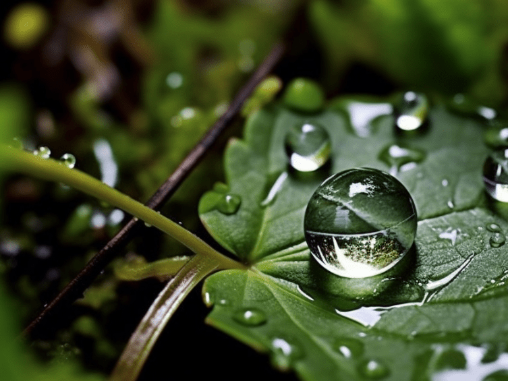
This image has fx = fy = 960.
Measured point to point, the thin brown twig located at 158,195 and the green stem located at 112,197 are 0.7 cm apart.
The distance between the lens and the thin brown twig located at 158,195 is 6.0 cm.
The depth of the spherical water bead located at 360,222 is 5.3 cm.
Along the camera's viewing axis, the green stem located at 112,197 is 5.3 cm out.
